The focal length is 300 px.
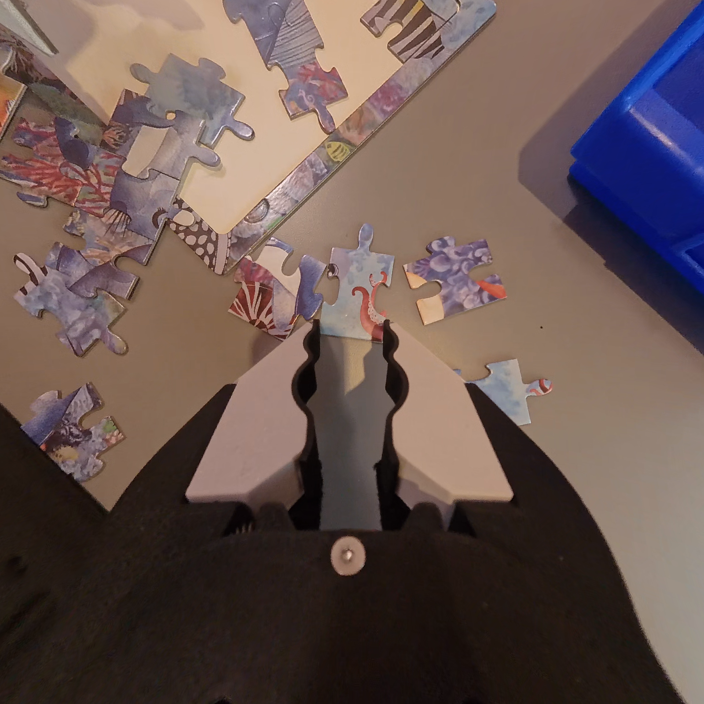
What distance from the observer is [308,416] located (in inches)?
3.18

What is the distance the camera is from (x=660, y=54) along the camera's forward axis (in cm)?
9.7

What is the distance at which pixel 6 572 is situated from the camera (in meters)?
0.128

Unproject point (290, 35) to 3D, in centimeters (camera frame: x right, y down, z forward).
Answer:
(-3.4, -17.5, 16.3)

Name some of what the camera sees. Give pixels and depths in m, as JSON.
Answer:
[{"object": "blue bin", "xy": [647, 152], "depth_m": 0.114}]

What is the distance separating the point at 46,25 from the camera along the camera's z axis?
162 millimetres

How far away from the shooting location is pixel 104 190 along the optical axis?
15.8 cm

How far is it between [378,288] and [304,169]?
0.076m

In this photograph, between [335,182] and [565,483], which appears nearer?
[565,483]

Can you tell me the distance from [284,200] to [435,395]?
0.435 ft

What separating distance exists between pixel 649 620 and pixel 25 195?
39.0 centimetres

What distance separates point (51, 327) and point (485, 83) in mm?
267

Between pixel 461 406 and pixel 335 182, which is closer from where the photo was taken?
pixel 461 406

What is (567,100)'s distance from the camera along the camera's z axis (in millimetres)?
163

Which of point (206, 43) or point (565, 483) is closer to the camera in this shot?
point (565, 483)

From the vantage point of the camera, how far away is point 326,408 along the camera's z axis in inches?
6.01

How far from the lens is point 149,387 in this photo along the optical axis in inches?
6.00

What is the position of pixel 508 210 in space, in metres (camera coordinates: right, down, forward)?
(0.085, -0.076, 0.160)
